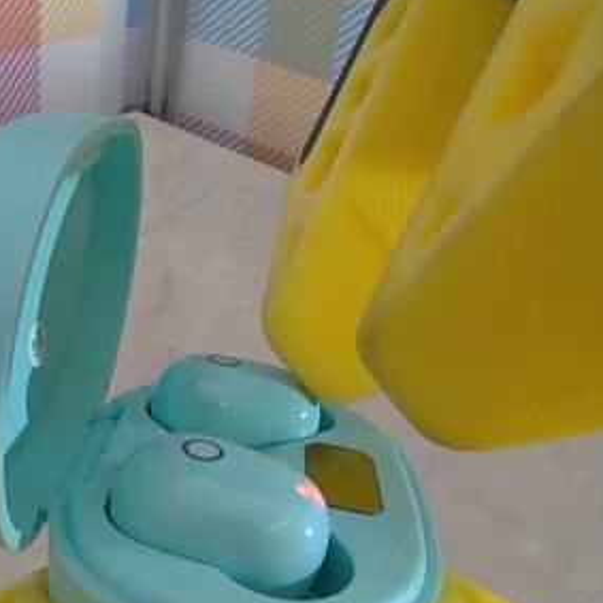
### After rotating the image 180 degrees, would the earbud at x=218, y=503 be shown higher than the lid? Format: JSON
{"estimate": "yes"}

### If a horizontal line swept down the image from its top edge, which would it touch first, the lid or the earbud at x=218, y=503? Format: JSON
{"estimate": "the lid"}

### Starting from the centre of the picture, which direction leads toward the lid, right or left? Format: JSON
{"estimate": "left"}

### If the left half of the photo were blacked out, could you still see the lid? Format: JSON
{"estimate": "no"}

